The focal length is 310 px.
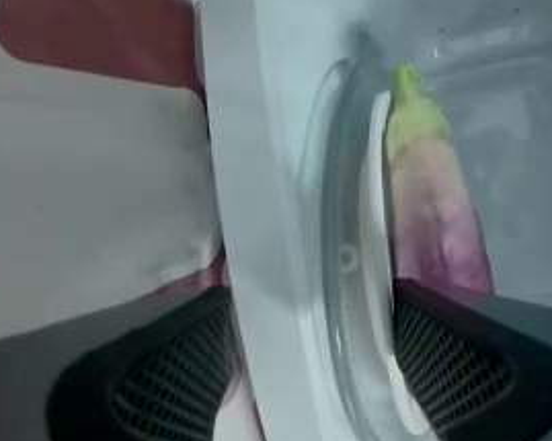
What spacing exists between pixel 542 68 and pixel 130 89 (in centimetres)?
33.2

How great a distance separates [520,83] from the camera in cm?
22.0

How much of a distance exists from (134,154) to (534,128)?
32.3cm

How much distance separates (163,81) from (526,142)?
1.016 feet

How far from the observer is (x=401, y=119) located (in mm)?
121

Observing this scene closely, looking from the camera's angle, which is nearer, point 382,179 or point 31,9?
point 31,9

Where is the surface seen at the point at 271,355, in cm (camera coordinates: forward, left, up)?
(11.5, 0.2, -4.9)

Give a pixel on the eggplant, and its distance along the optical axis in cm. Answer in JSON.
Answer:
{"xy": [434, 204], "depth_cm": 11.9}

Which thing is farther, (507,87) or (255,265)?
(507,87)

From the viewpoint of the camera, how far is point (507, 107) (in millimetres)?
235

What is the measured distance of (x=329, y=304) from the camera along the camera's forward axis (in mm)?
111

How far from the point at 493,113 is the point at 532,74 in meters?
0.055

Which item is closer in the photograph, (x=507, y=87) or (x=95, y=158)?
(x=95, y=158)

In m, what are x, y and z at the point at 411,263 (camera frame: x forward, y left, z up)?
(0.125, -0.055, -0.020)

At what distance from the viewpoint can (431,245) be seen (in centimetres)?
12.0

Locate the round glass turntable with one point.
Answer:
(339, 277)

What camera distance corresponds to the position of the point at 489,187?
10.42 inches

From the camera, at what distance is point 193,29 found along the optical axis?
0.120m

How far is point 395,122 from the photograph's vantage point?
12.3 cm
